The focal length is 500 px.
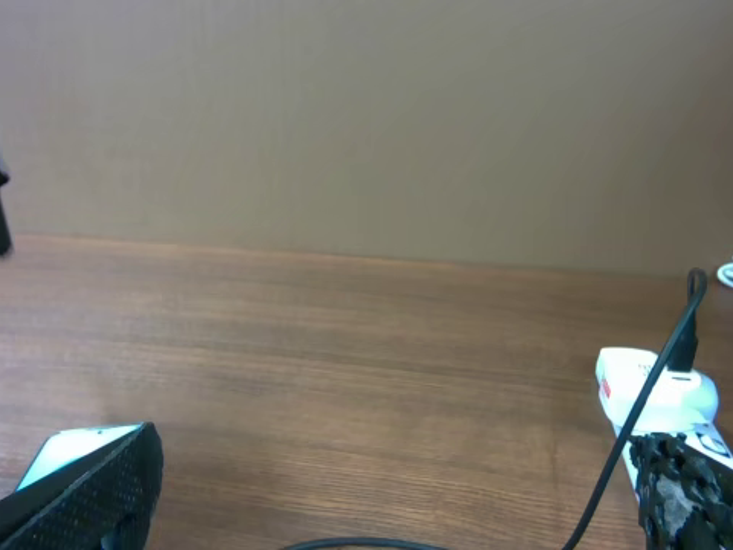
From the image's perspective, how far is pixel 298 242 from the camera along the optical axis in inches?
26.32

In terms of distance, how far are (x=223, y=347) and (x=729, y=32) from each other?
0.592 metres

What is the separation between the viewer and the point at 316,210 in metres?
0.644

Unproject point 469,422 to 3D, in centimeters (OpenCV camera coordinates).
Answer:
(7.7, 11.0, 36.5)

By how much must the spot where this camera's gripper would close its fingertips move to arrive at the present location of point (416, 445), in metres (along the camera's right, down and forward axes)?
(0.029, 0.085, 0.251)

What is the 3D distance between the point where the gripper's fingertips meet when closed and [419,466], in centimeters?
25.3

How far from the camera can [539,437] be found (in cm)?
35.0

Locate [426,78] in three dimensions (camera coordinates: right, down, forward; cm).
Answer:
(6.8, -22.0, 55.0)

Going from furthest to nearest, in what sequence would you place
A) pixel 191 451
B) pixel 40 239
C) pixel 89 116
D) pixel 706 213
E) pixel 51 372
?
pixel 40 239
pixel 89 116
pixel 706 213
pixel 51 372
pixel 191 451

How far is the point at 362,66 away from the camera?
55.8cm

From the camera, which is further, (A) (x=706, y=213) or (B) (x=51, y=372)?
(A) (x=706, y=213)

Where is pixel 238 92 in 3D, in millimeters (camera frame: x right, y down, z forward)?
(-150, -216, 597)

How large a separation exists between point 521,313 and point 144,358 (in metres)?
0.365

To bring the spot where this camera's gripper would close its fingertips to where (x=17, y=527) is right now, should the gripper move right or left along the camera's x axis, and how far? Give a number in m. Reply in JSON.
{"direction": "left", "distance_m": 0.049}

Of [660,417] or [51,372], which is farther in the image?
[51,372]

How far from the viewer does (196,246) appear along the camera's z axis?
0.690m

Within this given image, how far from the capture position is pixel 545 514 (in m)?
0.292

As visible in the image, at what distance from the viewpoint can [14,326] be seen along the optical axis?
50.1 centimetres

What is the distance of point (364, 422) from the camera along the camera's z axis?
0.367 m

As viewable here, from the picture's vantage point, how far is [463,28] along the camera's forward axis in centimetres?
52.2

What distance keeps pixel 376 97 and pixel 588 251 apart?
0.322 meters

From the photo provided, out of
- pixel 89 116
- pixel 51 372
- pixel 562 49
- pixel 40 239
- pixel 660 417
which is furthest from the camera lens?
pixel 40 239

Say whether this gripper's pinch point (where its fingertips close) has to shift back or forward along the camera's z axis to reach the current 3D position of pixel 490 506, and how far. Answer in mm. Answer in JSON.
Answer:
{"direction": "forward", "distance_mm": 203}

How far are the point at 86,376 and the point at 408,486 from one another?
0.939 ft

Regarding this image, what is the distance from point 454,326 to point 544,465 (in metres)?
0.185

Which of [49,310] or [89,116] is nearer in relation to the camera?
[49,310]

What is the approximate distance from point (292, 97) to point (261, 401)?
36.4 cm
